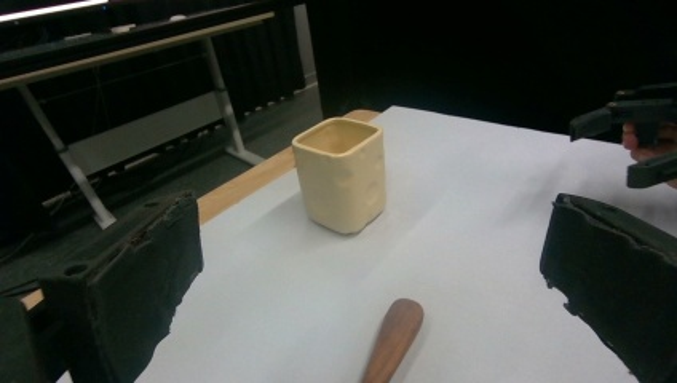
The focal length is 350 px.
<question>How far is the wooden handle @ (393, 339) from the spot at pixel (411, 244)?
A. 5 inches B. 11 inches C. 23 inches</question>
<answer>A. 5 inches</answer>
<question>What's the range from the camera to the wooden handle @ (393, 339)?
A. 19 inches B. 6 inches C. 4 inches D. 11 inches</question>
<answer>D. 11 inches</answer>
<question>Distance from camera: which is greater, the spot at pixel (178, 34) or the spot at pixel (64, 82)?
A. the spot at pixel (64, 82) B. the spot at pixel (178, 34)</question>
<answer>A. the spot at pixel (64, 82)</answer>
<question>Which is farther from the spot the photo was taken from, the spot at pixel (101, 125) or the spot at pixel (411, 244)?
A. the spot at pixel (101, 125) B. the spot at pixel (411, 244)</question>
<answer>A. the spot at pixel (101, 125)</answer>
